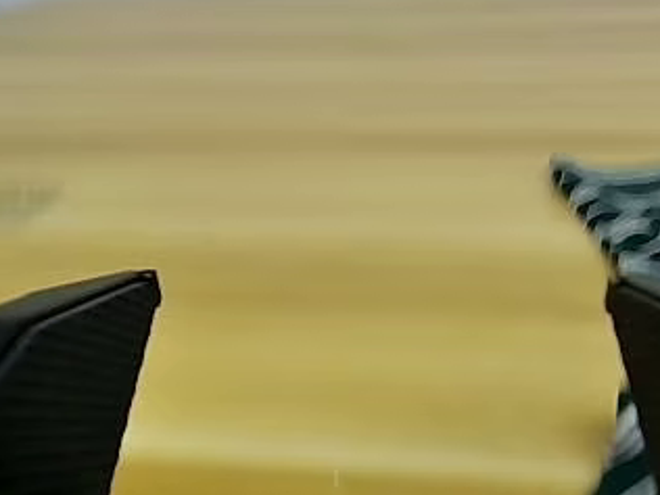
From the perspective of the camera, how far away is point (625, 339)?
91 mm

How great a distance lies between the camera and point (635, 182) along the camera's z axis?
0.337m

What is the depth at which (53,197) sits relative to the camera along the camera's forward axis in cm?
39.4

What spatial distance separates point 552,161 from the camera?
14.84 inches

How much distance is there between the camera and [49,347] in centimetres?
7.2
